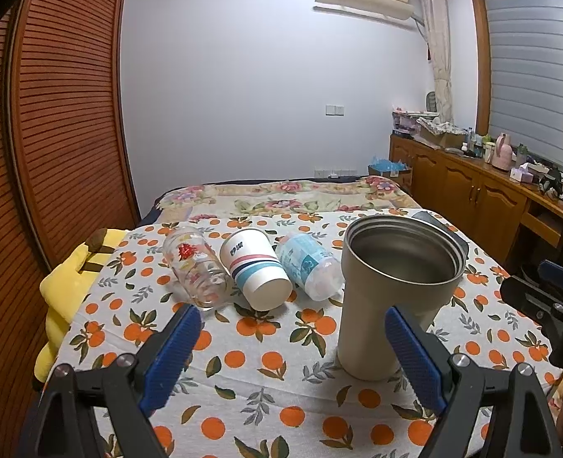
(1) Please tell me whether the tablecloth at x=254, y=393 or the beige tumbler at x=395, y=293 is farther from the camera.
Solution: The tablecloth, it's more distant.
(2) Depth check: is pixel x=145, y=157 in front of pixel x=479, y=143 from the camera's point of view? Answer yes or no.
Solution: No.
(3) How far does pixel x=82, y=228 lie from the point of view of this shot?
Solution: Around 74 cm.
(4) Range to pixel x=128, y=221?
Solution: It's about 113 cm away.
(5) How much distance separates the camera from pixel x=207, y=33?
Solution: The depth is 160 cm.
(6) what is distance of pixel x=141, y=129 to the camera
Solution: Close to 190 cm.
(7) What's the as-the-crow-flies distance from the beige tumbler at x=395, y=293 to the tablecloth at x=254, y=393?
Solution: My estimate is 15 cm.
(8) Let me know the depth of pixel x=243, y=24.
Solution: Its depth is about 161 cm.
